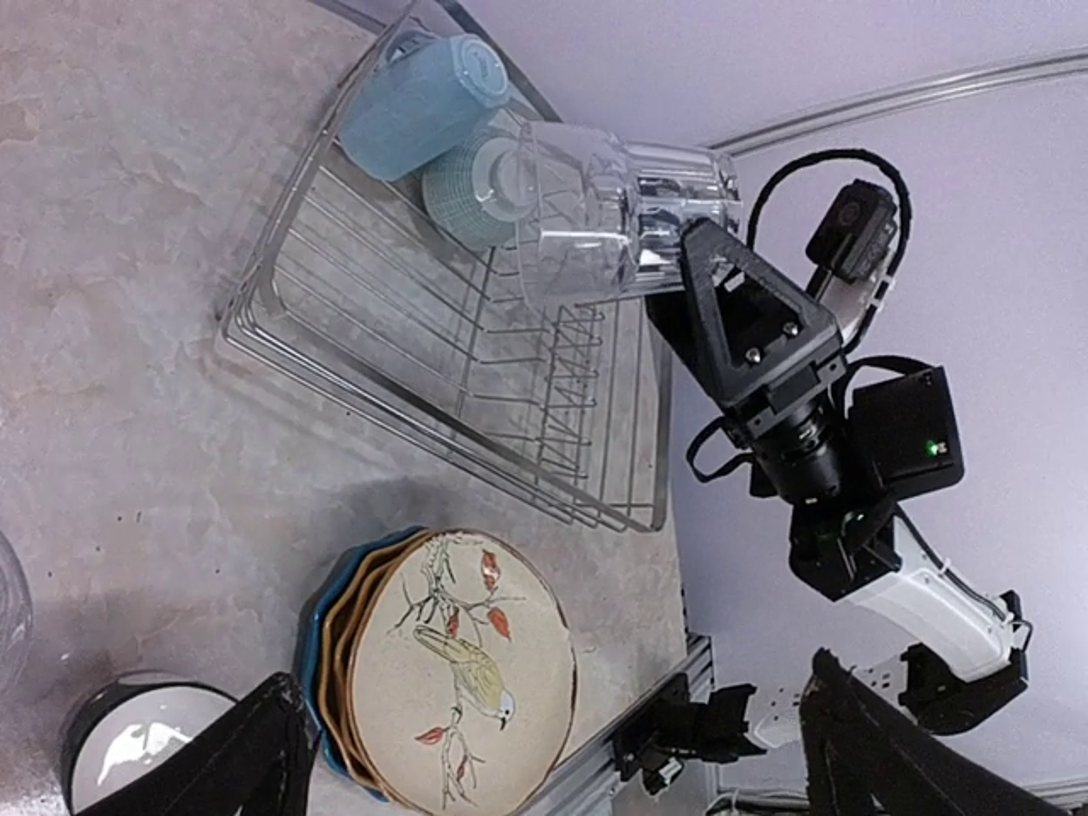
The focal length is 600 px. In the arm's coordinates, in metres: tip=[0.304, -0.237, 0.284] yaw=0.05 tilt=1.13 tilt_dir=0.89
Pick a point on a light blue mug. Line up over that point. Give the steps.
Light blue mug: pixel (436, 89)
Spot straight below the gripper: (121, 599)
Error right in the picture: about 0.096 m
Error up in the picture: about 0.313 m
Picture right, in the arm's axes = (cos(yaw), sin(yaw)) = (cos(0.05), sin(0.05)) = (0.999, 0.050)
Picture up, in the arm's axes = (-sin(yaw), cos(yaw)) = (-0.050, 0.999)
Move = error right * picture right + error up * picture up = 0.096 * (0.999, 0.050) + 0.313 * (-0.050, 0.999) = (0.080, 0.317) m
New position = tip + move = (0.304, -0.237) + (0.080, 0.317) = (0.384, 0.080) m
Distance to move = sqrt(0.080^2 + 0.317^2) = 0.327 m
Lined up already (within 0.02 m)? 0.327 >= 0.02, so no
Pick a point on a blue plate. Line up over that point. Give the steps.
Blue plate: pixel (323, 599)
Spot straight below the gripper: (121, 599)
Error right in the picture: about 0.120 m
Error up in the picture: about 0.008 m
Picture right, in the arm's axes = (cos(yaw), sin(yaw)) = (cos(0.05), sin(0.05)) = (0.999, 0.050)
Picture up, in the arm's axes = (-sin(yaw), cos(yaw)) = (-0.050, 0.999)
Move = error right * picture right + error up * picture up = 0.120 * (0.999, 0.050) + 0.008 * (-0.050, 0.999) = (0.119, 0.014) m
New position = tip + move = (0.304, -0.237) + (0.119, 0.014) = (0.423, -0.223) m
Distance to move = sqrt(0.119^2 + 0.014^2) = 0.120 m
Lined up already (within 0.02 m)? 0.120 >= 0.02, so no
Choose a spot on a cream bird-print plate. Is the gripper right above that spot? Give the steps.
Cream bird-print plate: pixel (463, 675)
Spot straight below the gripper: (121, 599)
Error right in the picture: about 0.208 m
Error up in the picture: about -0.043 m
Picture right, in the arm's axes = (cos(yaw), sin(yaw)) = (cos(0.05), sin(0.05)) = (0.999, 0.050)
Picture up, in the arm's axes = (-sin(yaw), cos(yaw)) = (-0.050, 0.999)
Move = error right * picture right + error up * picture up = 0.208 * (0.999, 0.050) + (-0.043) * (-0.050, 0.999) = (0.210, -0.033) m
New position = tip + move = (0.304, -0.237) + (0.210, -0.033) = (0.514, -0.270) m
Distance to move = sqrt(0.210^2 + (-0.033)^2) = 0.213 m
Lined up (within 0.02 m)? 0.213 >= 0.02, so no
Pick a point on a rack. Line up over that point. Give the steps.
Rack: pixel (413, 330)
Spot straight below the gripper: (121, 599)
Error right in the picture: about 0.203 m
Error up in the picture: about 0.213 m
Picture right, in the arm's axes = (cos(yaw), sin(yaw)) = (cos(0.05), sin(0.05)) = (0.999, 0.050)
Picture up, in the arm's axes = (-sin(yaw), cos(yaw)) = (-0.050, 0.999)
Move = error right * picture right + error up * picture up = 0.203 * (0.999, 0.050) + 0.213 * (-0.050, 0.999) = (0.192, 0.223) m
New position = tip + move = (0.304, -0.237) + (0.192, 0.223) = (0.496, -0.014) m
Distance to move = sqrt(0.192^2 + 0.223^2) = 0.294 m
Lined up already (within 0.02 m)? 0.294 >= 0.02, so no
